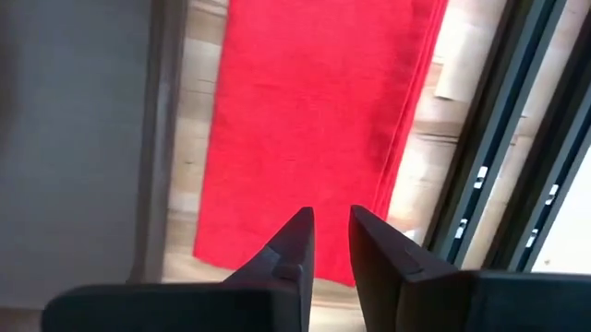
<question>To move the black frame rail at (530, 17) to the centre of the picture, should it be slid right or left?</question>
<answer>left</answer>
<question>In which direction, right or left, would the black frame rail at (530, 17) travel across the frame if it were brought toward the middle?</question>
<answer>left</answer>
